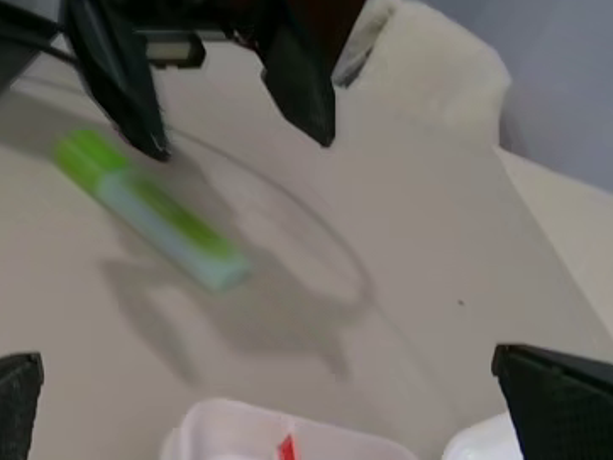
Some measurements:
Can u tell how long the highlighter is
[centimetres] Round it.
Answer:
11 centimetres.
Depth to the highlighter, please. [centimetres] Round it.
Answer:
31 centimetres.
